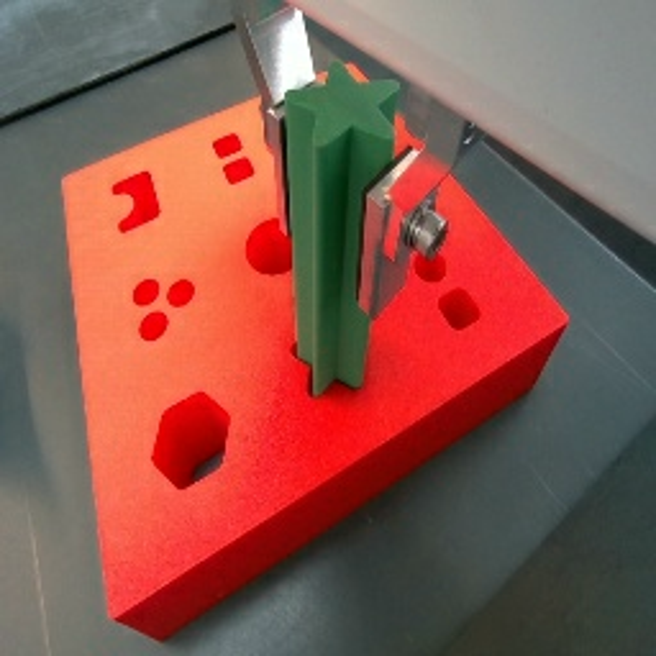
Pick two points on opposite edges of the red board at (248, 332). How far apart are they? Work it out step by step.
True size ≈ 23.6 cm
Endpoints: (126, 152), (362, 500)
Apparent size = √((362 - 126)² + (500 - 152)²) = 420 px
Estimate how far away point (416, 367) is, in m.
0.19
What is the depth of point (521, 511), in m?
0.20
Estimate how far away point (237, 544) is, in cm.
16.1
